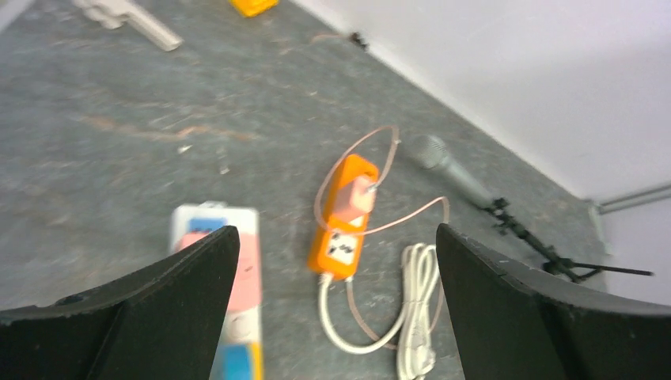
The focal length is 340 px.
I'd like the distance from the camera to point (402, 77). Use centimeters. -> 62.7 cm.
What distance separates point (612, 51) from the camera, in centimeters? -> Close to 54.6 cm.
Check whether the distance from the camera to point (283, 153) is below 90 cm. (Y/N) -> Y.
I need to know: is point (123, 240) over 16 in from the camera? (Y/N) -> N.
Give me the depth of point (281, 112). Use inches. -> About 17.9 in from the camera.
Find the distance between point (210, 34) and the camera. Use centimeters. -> It's 43.6 cm away.
